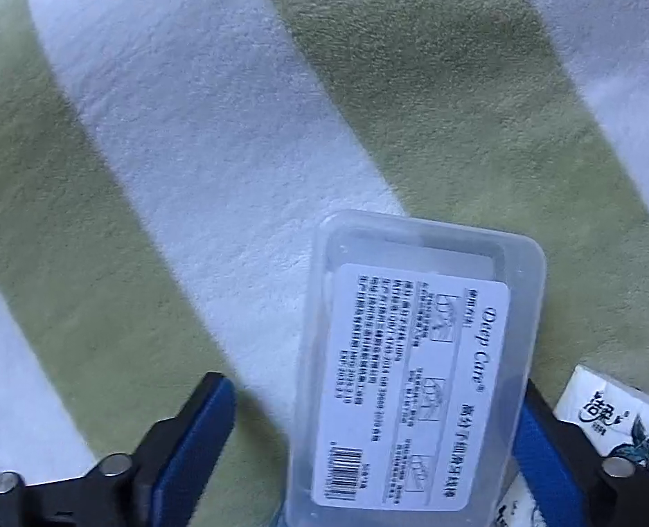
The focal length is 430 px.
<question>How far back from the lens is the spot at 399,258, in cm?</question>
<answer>I'd say 9.0 centimetres.</answer>
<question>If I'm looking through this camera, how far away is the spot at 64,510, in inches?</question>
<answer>Looks like 2.4 inches.</answer>
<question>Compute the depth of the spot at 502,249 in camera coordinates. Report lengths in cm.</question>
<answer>Approximately 9.1 centimetres.</answer>
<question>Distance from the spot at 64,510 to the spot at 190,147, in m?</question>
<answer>Estimated: 0.095 metres.</answer>
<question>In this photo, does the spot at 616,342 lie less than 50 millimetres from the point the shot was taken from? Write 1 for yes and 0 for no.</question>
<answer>0</answer>
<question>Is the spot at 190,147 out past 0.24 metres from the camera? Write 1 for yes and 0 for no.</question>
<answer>0</answer>
